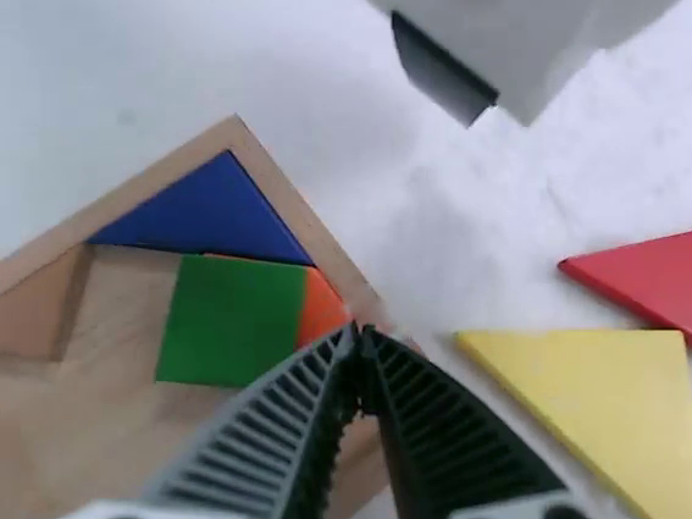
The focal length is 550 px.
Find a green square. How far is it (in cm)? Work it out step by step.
Pixel: (233, 318)
Opposite edges: (168, 316), (299, 330)
Apparent size = sqrt((299 - 168)^2 + (330 - 316)^2) = 132 px
Actual size ≈ 3.6 cm
Distance = focal length * actual size / apparent size = 550 * 3.6 / 132 = 15.0 cm
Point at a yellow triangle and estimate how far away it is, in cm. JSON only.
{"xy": [599, 402], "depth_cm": 16.0}
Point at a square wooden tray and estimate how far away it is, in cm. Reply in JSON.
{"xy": [270, 185], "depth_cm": 17.5}
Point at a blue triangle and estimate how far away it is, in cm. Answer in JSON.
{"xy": [201, 209], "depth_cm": 17.1}
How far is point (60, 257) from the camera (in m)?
0.166
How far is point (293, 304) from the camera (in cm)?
15.4
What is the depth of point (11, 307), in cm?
16.2
